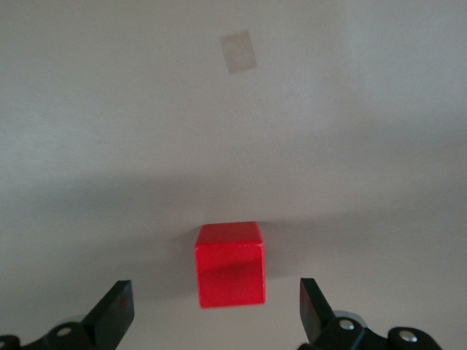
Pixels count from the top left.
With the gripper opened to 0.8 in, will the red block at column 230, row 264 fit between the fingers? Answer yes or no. no
